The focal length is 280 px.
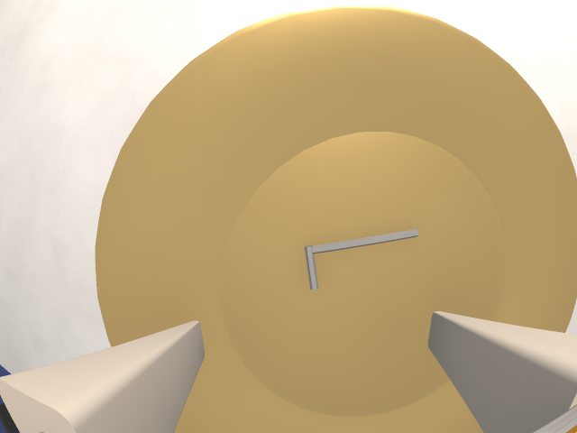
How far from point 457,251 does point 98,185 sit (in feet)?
0.561

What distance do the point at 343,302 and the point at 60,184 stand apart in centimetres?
15.4

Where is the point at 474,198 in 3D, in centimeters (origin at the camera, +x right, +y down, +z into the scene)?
(8.4, -0.8, 10.7)

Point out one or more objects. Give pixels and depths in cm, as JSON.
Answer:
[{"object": "plate", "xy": [328, 171], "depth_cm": 10.8}, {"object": "hex key", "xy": [347, 245], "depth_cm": 10.7}]

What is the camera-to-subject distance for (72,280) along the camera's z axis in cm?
11.9

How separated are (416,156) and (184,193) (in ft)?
0.311

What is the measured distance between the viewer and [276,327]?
0.113 metres

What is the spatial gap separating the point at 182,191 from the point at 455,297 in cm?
12.7

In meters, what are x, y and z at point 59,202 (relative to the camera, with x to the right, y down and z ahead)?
(-0.123, -0.008, 0.116)

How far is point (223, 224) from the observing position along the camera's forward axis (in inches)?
4.29

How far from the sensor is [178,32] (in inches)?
4.31

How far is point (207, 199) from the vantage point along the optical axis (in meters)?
0.106

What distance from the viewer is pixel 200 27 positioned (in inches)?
4.29

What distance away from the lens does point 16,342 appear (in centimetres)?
12.4

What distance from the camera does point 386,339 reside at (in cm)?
11.2
